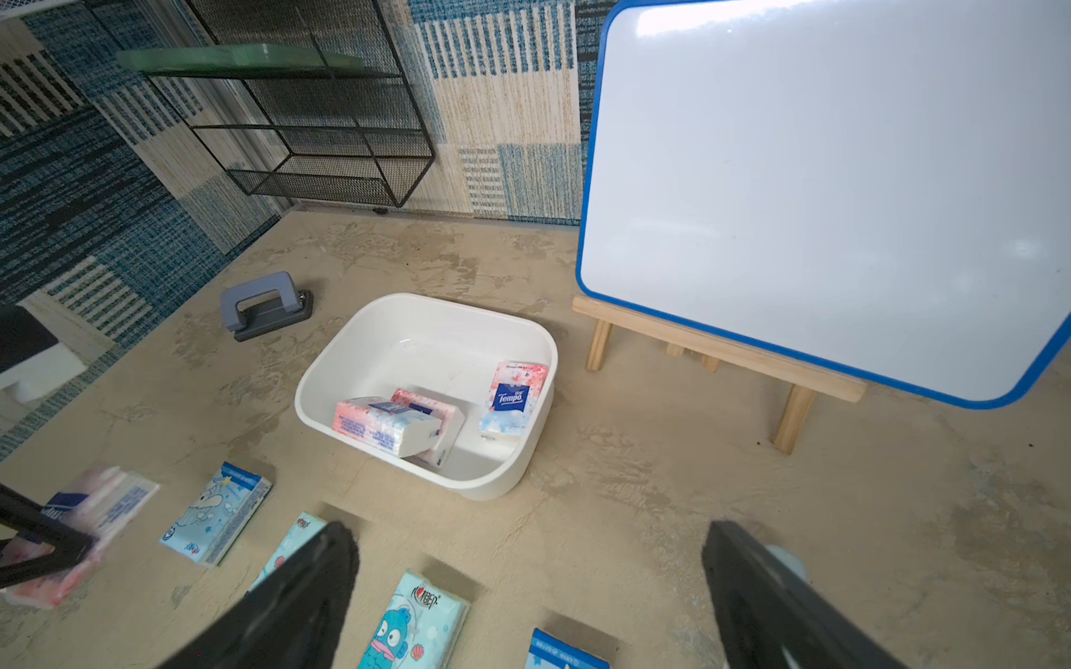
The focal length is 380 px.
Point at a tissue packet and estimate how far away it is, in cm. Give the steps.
Location: (202, 533)
Edges: (197, 500), (240, 530)
Apparent span = √((240 - 197)² + (530 - 500)²) = 52 px
Actual span ≈ 4.8 cm
Distance = focal length × actual span / apparent span = 380 × 4.8 / 52 = 35.1 cm
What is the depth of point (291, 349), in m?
0.51
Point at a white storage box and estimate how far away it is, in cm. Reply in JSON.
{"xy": [429, 347], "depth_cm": 46.5}
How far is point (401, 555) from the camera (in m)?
0.32
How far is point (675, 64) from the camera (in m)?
0.26
